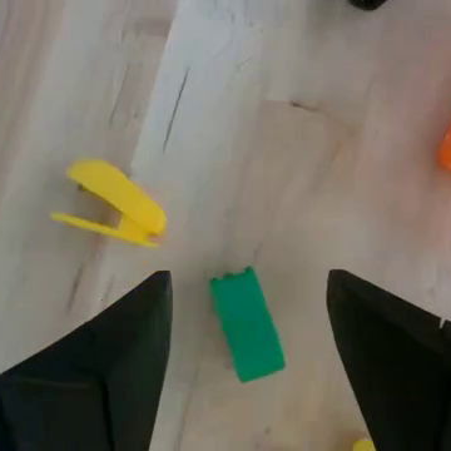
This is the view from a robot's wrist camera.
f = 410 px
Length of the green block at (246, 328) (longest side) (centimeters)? It comes to about 3.7 centimeters.
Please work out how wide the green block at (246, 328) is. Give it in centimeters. 1.7 centimeters
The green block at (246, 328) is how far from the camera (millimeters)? Maybe 141 millimeters.
